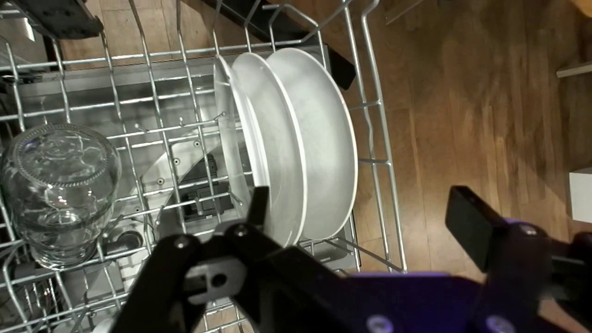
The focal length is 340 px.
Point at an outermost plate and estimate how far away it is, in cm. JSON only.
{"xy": [321, 144], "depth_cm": 31.1}
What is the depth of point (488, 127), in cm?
128.1
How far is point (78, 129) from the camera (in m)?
0.273
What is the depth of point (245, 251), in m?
0.105
